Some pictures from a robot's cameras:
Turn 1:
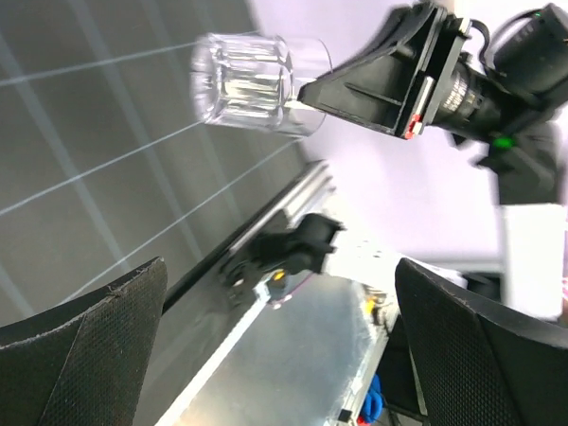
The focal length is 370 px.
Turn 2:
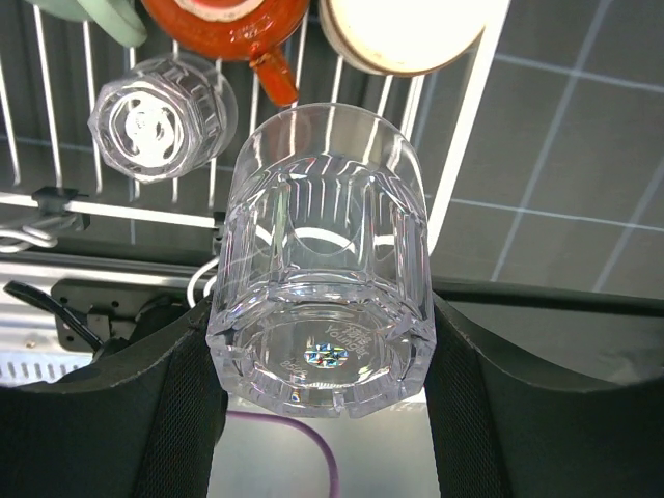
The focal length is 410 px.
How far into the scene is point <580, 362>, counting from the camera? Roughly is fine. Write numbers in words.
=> forty-three centimetres
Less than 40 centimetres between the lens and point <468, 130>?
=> yes
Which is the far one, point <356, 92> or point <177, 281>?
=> point <177, 281>
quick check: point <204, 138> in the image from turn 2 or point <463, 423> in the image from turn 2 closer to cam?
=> point <463, 423> in the image from turn 2
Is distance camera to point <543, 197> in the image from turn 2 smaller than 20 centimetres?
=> no
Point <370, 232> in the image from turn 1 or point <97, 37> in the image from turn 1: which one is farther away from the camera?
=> point <370, 232> in the image from turn 1
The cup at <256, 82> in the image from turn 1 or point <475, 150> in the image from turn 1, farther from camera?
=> point <475, 150> in the image from turn 1
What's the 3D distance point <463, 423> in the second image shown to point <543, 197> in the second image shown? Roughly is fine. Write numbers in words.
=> thirty centimetres
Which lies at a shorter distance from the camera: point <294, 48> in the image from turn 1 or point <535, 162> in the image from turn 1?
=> point <294, 48> in the image from turn 1
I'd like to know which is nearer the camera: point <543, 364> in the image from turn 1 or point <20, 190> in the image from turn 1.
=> point <543, 364> in the image from turn 1
